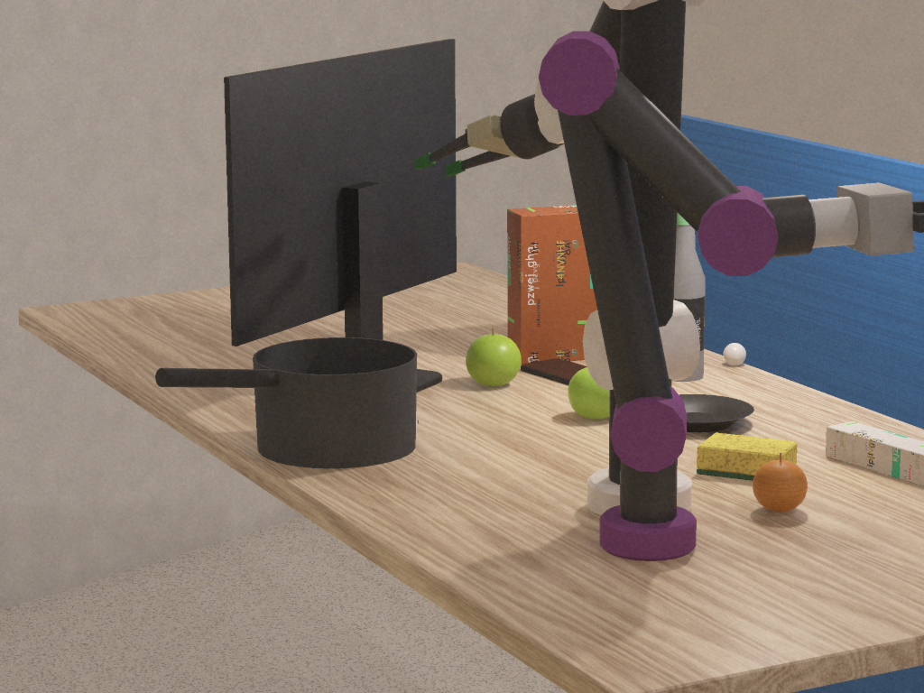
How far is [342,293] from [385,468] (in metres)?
0.390

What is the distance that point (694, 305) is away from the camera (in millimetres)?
3126

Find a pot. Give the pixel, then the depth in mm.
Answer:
(324, 403), 2721 mm

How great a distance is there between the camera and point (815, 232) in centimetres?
227.6

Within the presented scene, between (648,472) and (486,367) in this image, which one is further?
(486,367)

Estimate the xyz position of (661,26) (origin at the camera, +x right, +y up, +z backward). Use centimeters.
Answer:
(20.9, 33.4, -241.0)

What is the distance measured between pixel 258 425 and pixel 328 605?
2.358 metres

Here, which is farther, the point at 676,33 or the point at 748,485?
the point at 748,485

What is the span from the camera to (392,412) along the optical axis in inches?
108.46

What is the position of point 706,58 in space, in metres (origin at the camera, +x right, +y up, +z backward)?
(0.647, 0.764, -6.116)

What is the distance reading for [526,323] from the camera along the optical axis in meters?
3.236

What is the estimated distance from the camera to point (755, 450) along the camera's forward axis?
2.679m

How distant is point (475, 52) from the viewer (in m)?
5.969

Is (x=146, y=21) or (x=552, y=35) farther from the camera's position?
(x=552, y=35)

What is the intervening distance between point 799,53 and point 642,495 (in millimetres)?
3692

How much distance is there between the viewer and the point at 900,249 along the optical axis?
2.261 m

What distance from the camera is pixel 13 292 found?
4985mm

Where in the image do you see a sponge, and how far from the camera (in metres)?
(741, 455), 2.680 metres

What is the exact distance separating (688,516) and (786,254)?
1.044 ft
